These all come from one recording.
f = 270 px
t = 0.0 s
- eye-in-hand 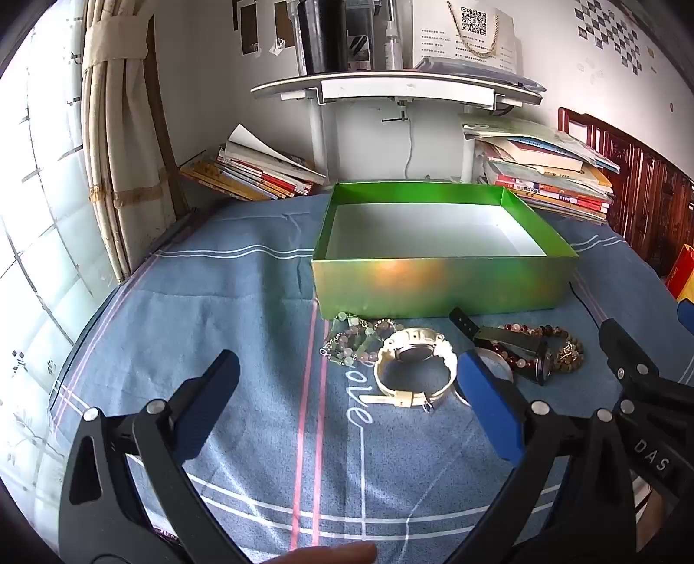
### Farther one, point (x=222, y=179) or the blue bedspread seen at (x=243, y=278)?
Point (x=222, y=179).

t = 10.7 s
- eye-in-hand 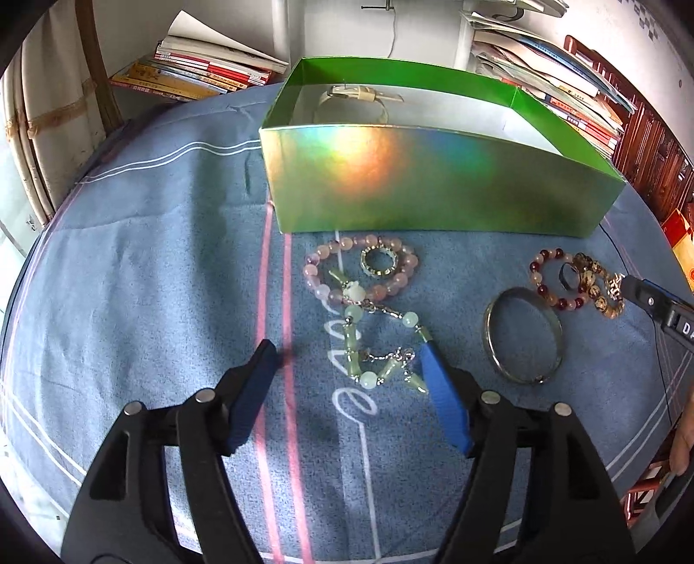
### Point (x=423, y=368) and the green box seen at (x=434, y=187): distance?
Approx. 9.4 centimetres.

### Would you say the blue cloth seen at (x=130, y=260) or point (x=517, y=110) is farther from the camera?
Point (x=517, y=110).

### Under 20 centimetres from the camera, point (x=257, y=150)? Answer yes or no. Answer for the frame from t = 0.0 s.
No.

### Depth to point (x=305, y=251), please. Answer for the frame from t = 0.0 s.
Approx. 36.6 centimetres.

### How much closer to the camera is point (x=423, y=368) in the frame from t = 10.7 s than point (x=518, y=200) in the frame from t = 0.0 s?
20.0 centimetres.

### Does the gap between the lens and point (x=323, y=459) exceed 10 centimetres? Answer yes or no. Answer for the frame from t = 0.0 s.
Yes.

